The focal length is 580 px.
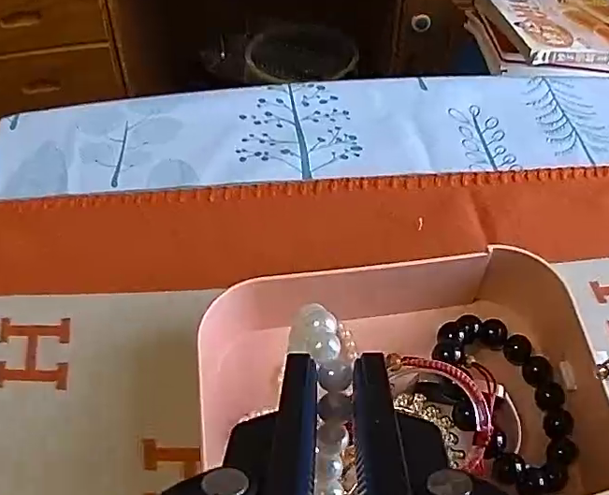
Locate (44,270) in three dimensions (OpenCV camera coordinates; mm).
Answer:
(-157, 15, 323)

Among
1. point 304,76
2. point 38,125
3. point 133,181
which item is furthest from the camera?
point 304,76

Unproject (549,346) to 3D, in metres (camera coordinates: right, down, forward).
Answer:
(0.124, 0.051, 0.272)

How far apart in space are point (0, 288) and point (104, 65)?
76.7 cm

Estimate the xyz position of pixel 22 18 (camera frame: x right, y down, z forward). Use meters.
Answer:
(-0.499, -0.397, 0.869)

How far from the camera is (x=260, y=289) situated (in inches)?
10.63

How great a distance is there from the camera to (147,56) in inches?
42.48

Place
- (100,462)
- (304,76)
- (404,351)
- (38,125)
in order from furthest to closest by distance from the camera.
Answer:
(304,76), (38,125), (404,351), (100,462)

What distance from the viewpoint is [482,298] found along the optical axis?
0.999 ft

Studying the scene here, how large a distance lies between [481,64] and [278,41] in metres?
0.545

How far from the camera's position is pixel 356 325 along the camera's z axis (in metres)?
0.301

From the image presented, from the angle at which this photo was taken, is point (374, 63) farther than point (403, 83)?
Yes

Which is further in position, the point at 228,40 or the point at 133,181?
the point at 228,40

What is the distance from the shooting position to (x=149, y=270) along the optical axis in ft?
1.063

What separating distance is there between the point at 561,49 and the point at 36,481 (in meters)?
0.697

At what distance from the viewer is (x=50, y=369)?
285 mm

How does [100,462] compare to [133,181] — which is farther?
[133,181]

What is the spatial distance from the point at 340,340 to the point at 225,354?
0.533ft

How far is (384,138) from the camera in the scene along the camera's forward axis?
39.2 cm

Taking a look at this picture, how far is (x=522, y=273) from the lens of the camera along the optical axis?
278 millimetres

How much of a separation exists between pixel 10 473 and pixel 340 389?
21.7 cm

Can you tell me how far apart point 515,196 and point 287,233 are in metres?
0.150

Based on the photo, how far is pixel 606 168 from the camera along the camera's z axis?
370mm
